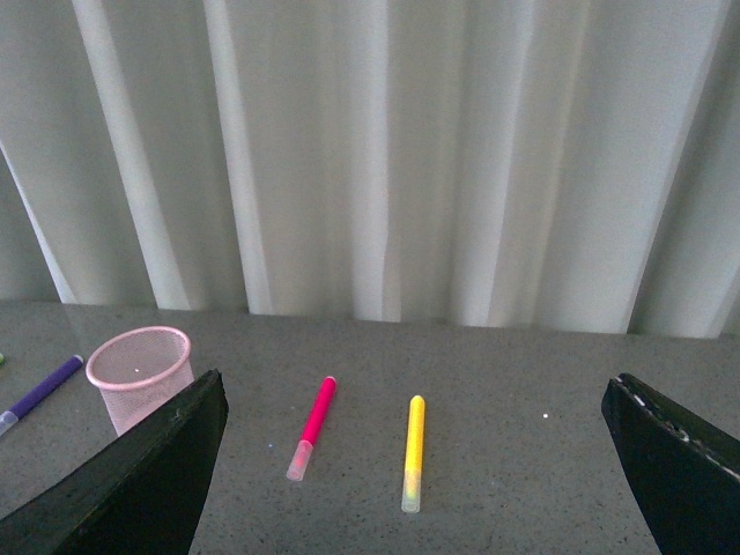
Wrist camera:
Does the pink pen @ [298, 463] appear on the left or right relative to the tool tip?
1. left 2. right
1. left
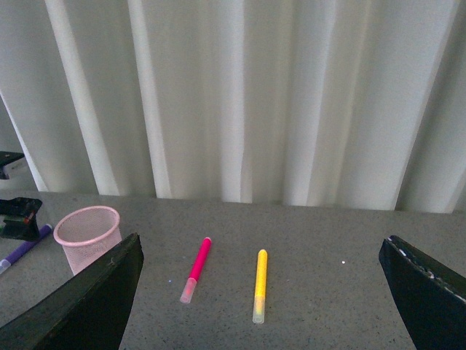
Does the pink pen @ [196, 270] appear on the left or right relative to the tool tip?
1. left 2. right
1. left
